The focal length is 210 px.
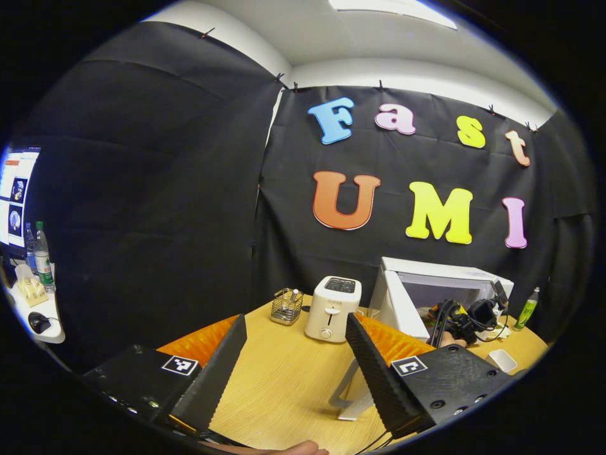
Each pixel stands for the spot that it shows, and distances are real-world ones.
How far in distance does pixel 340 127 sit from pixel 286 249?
30.27 inches

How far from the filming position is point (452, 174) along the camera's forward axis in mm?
758

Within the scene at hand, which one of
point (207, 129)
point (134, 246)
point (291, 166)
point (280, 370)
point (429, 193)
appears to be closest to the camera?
point (280, 370)

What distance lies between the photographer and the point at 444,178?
775 mm

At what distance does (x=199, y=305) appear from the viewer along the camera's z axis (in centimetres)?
73.9

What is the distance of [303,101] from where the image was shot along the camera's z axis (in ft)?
3.26

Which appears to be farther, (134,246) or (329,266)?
(329,266)

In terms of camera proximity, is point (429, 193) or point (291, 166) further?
point (291, 166)

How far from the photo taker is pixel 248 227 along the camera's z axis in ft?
3.01

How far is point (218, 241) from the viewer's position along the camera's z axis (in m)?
0.80

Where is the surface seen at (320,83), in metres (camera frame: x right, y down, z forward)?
(0.122, -1.094, 1.016)

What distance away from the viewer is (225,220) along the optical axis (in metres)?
0.82

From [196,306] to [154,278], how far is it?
24.4 cm

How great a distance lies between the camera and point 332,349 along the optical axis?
40.5 centimetres

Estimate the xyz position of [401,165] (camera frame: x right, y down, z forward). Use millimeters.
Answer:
(475, -341, 847)

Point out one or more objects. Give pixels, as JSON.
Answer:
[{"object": "white microwave door", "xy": [399, 304]}, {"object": "light wooden bench", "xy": [279, 386]}]

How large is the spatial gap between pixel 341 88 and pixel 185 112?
0.92 m

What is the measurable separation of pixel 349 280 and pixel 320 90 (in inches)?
48.03
